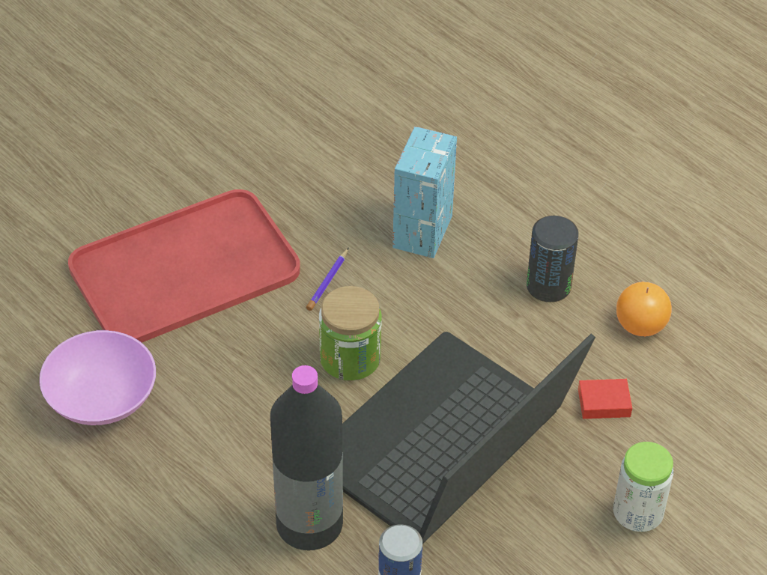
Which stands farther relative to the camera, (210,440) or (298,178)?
(298,178)

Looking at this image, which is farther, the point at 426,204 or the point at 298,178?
the point at 298,178

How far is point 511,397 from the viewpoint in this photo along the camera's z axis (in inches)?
98.73

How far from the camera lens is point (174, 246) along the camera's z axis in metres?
2.698

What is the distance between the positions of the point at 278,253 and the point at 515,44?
606 mm

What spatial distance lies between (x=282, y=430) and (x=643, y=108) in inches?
40.05

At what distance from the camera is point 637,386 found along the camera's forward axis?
2.539m

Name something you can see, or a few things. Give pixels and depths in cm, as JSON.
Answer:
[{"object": "can", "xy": [552, 258], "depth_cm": 256.3}, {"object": "laptop", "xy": [443, 428], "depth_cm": 247.0}]

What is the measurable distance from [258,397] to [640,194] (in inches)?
27.36

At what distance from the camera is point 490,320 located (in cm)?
261.6

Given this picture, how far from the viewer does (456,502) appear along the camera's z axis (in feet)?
7.725

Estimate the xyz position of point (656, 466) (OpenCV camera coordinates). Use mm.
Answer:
(347, 228, 2304)

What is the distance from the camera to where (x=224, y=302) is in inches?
102.89

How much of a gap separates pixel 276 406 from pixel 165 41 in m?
1.006

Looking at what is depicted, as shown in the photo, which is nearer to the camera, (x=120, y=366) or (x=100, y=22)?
(x=120, y=366)

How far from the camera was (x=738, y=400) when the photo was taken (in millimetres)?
2525

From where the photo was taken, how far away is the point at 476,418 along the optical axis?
2483 mm

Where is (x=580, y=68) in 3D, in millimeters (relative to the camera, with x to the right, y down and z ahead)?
(324, -359, 2973)
